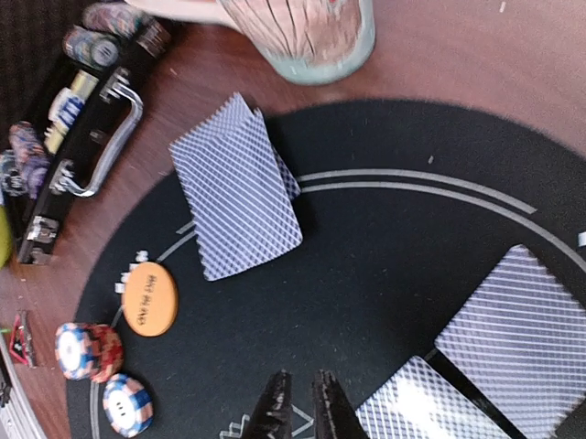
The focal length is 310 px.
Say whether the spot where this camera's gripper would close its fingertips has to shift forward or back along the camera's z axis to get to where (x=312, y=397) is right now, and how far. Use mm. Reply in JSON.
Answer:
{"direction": "forward", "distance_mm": 46}

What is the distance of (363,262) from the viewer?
0.480ft

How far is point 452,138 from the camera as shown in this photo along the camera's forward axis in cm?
14.4

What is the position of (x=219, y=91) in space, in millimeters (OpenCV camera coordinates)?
(-57, -91, 208)

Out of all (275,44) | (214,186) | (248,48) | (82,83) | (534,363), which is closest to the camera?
(534,363)

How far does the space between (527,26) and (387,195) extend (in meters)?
0.162

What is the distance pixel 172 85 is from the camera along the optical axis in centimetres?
23.0

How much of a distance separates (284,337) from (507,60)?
0.681 feet

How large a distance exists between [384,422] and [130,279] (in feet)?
0.581

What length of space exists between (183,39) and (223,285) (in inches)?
8.94

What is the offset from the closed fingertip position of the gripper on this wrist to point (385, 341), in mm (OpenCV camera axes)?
(40, 4, 42)

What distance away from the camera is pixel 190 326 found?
16.9 centimetres

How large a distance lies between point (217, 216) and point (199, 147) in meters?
0.053

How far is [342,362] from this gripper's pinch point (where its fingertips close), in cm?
5.2

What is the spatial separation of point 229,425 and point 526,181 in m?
0.207

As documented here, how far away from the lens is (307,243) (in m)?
0.158

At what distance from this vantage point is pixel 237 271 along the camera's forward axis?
163 mm

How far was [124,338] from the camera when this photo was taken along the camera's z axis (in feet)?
0.607

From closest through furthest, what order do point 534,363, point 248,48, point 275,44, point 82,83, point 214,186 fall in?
point 534,363 < point 275,44 < point 214,186 < point 248,48 < point 82,83

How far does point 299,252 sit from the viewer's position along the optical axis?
158 millimetres

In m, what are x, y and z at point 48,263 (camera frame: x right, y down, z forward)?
(-0.254, 0.048, 0.244)

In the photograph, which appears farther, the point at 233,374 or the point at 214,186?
the point at 214,186

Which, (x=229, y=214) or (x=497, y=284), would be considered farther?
(x=229, y=214)

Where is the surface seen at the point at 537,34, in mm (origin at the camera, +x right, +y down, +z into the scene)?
(161, -122, 139)

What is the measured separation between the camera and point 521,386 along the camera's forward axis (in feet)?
0.342

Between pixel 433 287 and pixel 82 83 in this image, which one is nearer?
pixel 433 287

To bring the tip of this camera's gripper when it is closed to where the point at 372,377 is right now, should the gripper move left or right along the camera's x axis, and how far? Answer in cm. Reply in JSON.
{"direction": "right", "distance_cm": 3.4}
